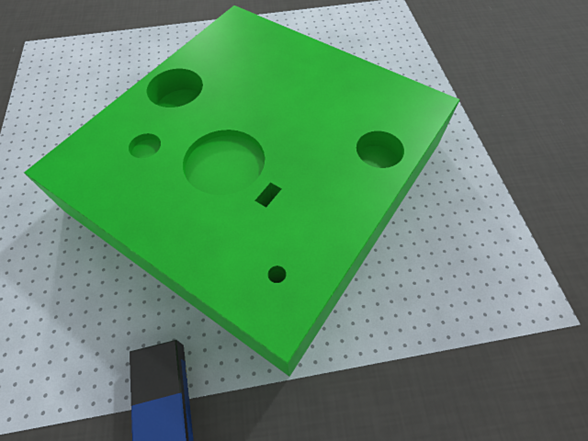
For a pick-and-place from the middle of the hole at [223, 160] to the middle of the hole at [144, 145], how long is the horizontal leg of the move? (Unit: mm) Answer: 54
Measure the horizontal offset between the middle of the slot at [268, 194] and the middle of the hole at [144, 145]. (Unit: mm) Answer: 89
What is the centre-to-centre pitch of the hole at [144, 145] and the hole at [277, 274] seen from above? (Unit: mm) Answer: 124
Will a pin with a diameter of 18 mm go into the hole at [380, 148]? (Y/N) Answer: Y
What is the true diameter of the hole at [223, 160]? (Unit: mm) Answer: 51
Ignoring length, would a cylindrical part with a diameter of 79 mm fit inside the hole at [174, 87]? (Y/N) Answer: N
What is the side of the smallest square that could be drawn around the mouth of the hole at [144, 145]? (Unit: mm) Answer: 21
